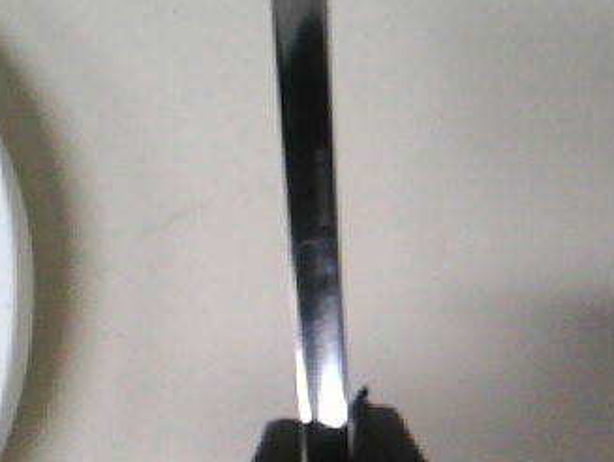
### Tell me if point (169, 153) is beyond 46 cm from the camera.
no

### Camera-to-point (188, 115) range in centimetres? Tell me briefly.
The depth is 22.0 cm.

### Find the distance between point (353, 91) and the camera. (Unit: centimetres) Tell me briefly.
Looks like 20.9 cm.

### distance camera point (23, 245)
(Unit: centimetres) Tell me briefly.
21.7 cm.

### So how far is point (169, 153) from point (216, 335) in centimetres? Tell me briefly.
It comes to 4.5 cm.

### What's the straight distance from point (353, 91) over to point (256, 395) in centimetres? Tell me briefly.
Somewhere around 7.2 cm.

